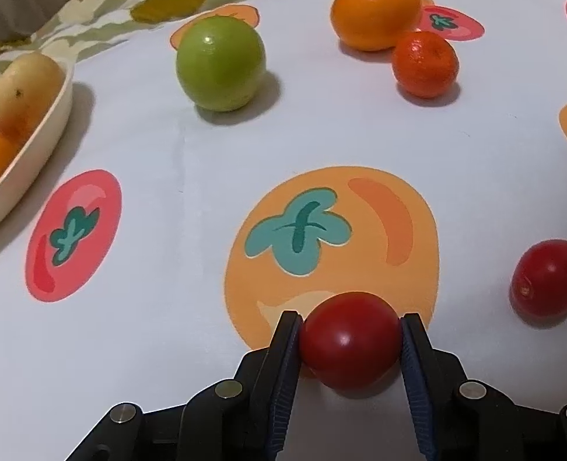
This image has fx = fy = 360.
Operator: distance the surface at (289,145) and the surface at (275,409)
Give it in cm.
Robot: Approximately 13.5 centimeters.
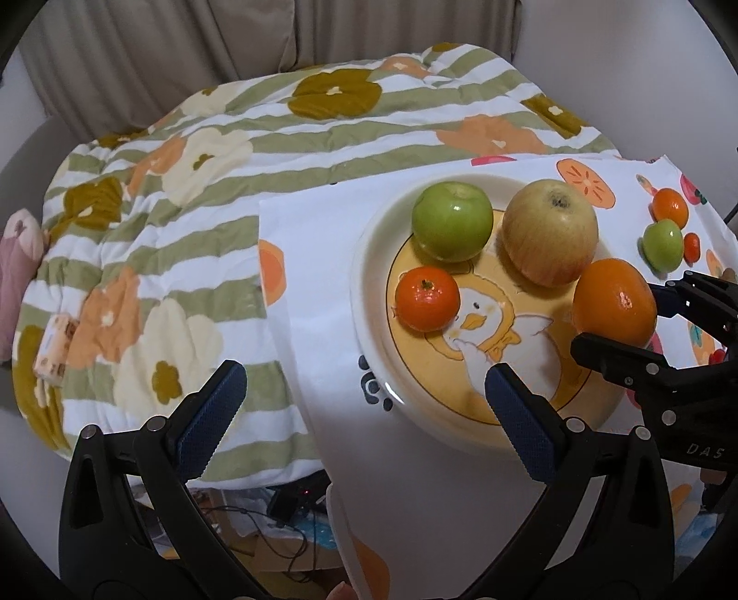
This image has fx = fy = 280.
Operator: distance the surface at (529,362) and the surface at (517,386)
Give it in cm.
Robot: Approximately 8.2 centimeters.
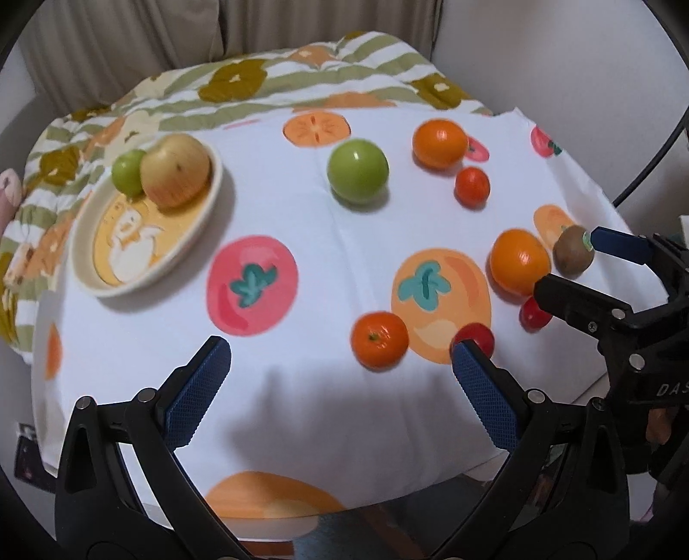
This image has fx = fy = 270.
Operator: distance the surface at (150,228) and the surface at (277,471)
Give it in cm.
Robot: Approximately 24.0 centimeters.
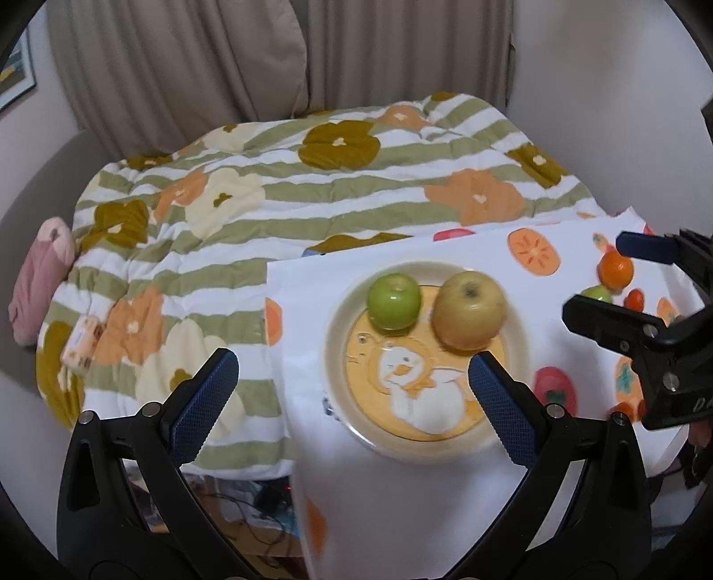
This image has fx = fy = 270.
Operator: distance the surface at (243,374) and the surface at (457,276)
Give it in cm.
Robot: Approximately 40.8 centimeters.
